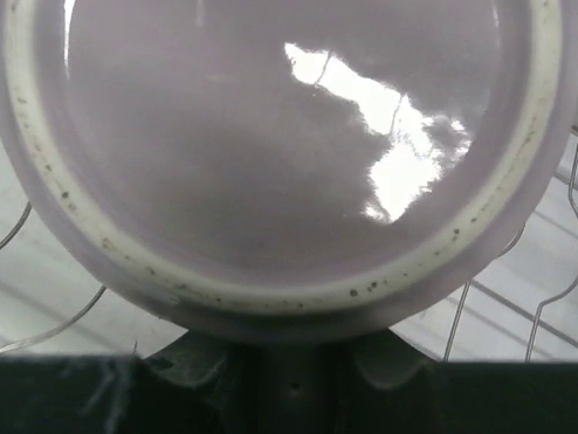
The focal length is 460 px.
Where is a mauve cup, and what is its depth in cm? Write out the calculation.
Position in the image: (281, 139)
Edge pixels: (4, 142), (564, 142)
Size in pixels = 564 - 4 = 560 px
Actual size ≈ 9.6 cm
Depth = focal length * actual size / size in pixels = 460 * 9.6 / 560 = 7.9 cm
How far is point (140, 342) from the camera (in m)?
0.206
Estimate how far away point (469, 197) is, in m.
0.077
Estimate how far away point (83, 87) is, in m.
0.078
